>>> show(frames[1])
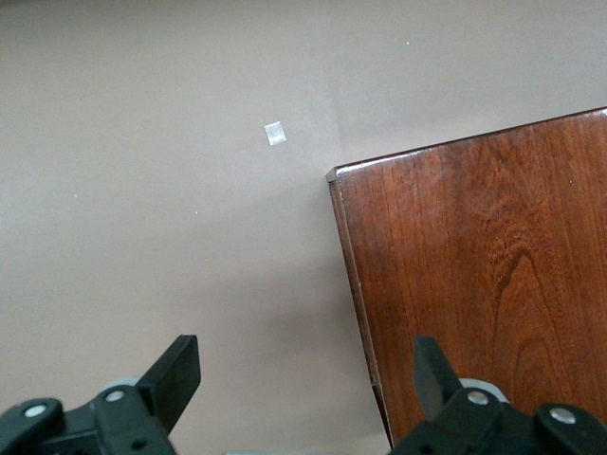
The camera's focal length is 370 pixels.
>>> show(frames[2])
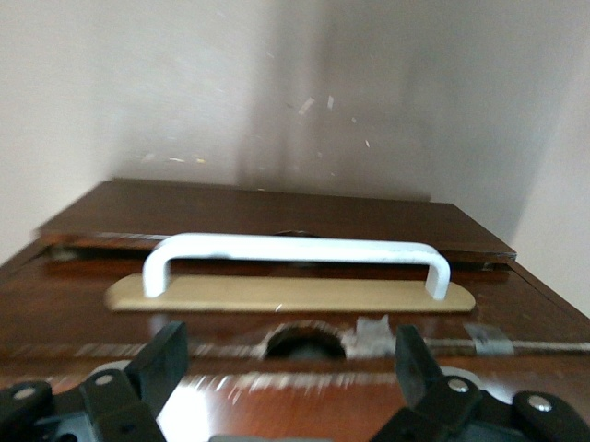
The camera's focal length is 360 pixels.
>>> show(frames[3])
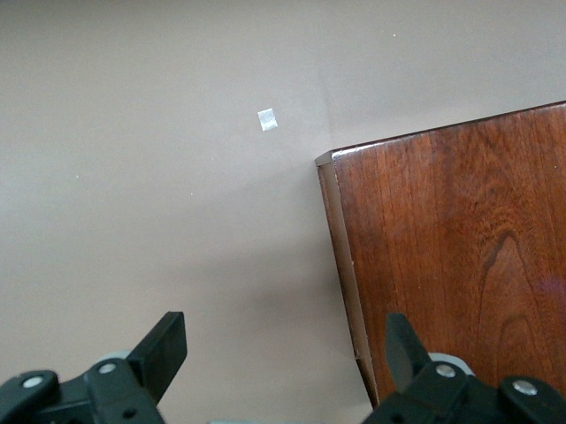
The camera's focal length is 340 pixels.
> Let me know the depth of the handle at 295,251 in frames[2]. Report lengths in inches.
Estimated at 7.4 in.
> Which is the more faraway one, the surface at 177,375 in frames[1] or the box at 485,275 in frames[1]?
That would be the box at 485,275 in frames[1].
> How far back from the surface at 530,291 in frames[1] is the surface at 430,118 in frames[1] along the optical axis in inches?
Approximately 7.2 in.
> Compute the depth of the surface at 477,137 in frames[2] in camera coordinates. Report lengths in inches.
Approximately 13.0 in.
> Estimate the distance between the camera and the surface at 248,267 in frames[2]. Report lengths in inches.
I'd say 8.7 in.
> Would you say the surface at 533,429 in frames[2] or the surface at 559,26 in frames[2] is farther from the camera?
The surface at 559,26 in frames[2] is further away.
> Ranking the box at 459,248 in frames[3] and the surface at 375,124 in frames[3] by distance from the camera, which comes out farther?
I think the surface at 375,124 in frames[3].
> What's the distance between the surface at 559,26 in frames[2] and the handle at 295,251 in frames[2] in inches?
Somewhere around 12.1 in.
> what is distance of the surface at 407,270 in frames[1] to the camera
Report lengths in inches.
I'd estimate 13.5 in.
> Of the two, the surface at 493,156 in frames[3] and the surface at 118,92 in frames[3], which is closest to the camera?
It's the surface at 493,156 in frames[3].
